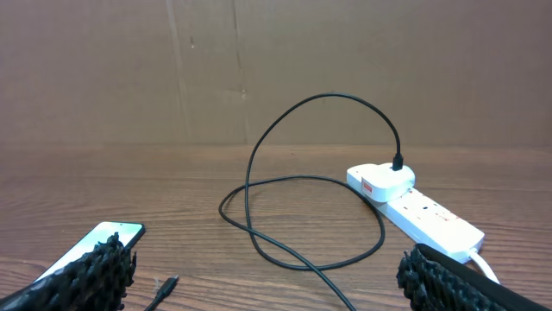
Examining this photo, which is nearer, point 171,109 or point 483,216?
point 483,216

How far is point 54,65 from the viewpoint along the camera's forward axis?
0.653m

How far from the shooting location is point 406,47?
519 millimetres

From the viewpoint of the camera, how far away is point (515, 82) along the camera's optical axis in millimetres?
512

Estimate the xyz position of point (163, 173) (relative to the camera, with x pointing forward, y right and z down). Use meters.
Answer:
(0.553, -0.218, 0.037)

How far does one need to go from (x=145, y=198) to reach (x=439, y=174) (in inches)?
19.71

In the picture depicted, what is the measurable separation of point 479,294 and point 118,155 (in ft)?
2.328

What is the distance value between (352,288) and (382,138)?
0.385 meters

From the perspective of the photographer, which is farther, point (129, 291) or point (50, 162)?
point (50, 162)

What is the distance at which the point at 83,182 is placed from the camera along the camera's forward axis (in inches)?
21.23

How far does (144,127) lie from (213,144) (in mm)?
179

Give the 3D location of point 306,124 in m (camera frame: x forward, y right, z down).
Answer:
(0.611, 0.072, -0.064)

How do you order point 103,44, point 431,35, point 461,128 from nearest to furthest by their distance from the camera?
point 431,35
point 461,128
point 103,44

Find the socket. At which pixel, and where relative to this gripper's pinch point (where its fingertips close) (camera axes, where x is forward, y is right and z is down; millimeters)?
[414,203], offset (267, 183, 29)

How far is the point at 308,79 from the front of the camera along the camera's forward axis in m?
0.572

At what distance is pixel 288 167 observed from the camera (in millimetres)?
538

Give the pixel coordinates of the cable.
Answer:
(302, 178)

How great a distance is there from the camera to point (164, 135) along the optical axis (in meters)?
0.680

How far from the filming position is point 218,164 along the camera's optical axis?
567mm
